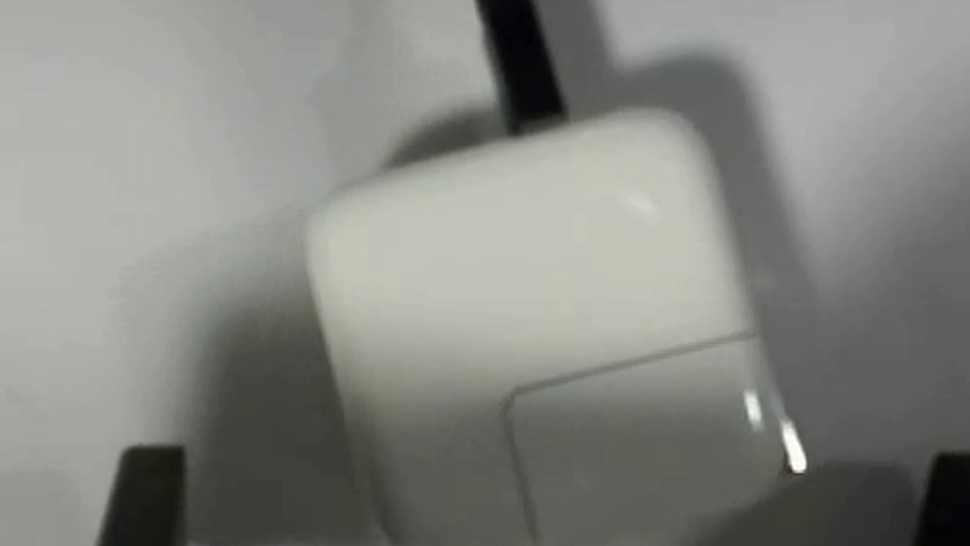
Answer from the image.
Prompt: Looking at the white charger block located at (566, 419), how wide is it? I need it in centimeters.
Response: 4.5

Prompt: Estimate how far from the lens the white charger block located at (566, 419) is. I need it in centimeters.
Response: 14.1

